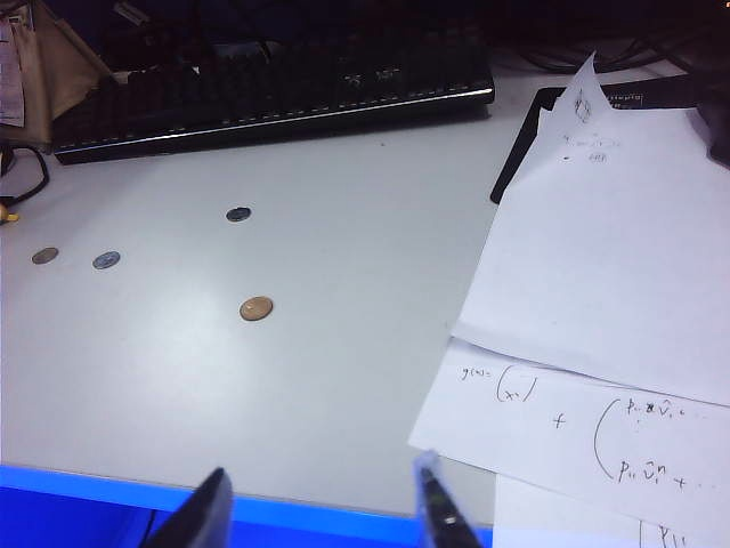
Which is further into the scene, the spot at column 147, row 53 or the golden coin at pixel column 256, row 307? Not visible? Then just say "not visible".
The spot at column 147, row 53 sits farther back.
